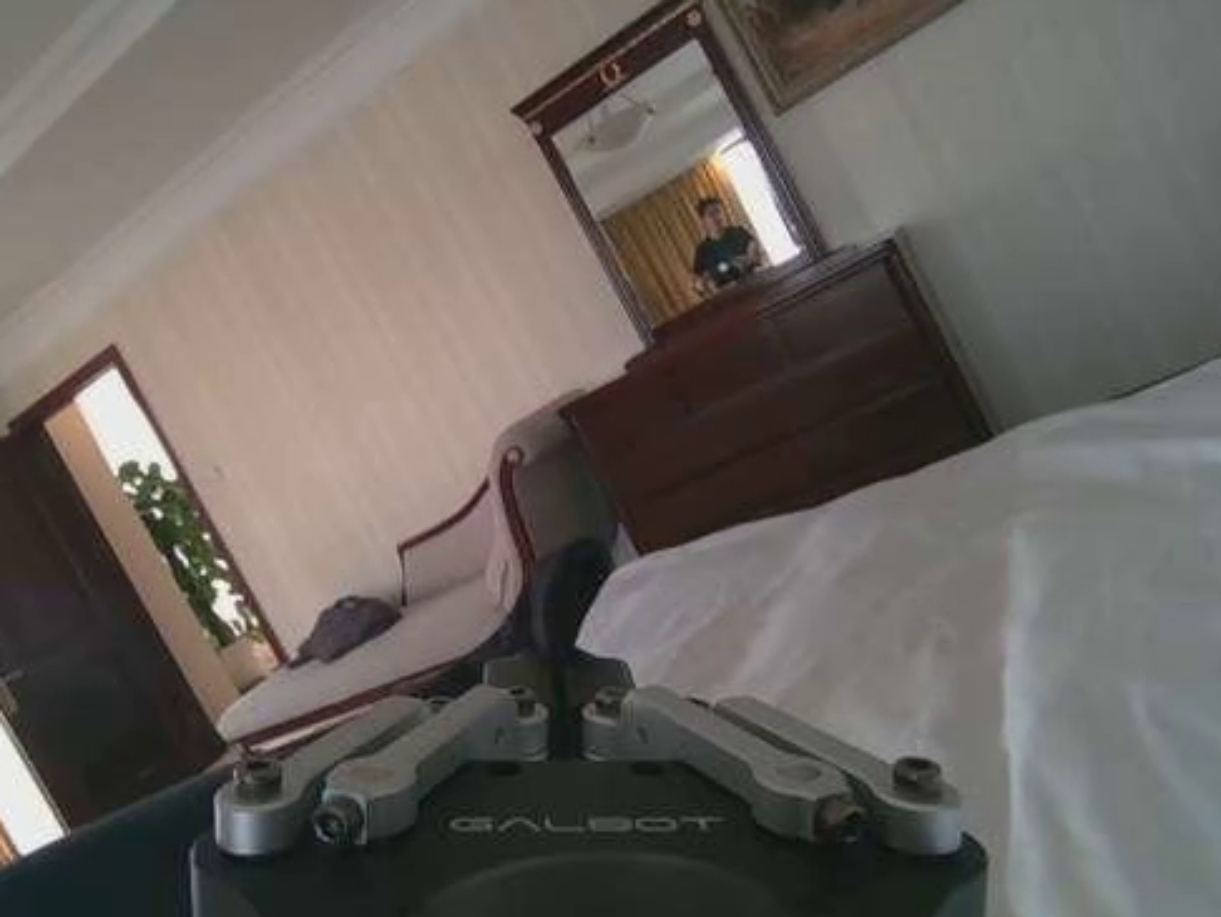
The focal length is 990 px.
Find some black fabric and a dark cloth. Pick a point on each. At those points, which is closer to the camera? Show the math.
Black fabric: at (355, 619), depth ~ 389.0 cm
Dark cloth: at (719, 260), depth ~ 336.1 cm
Comparison: 336.1 < 389.0
Answer: dark cloth
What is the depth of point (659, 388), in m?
3.121
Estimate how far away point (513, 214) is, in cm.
365.9
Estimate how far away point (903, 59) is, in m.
3.012
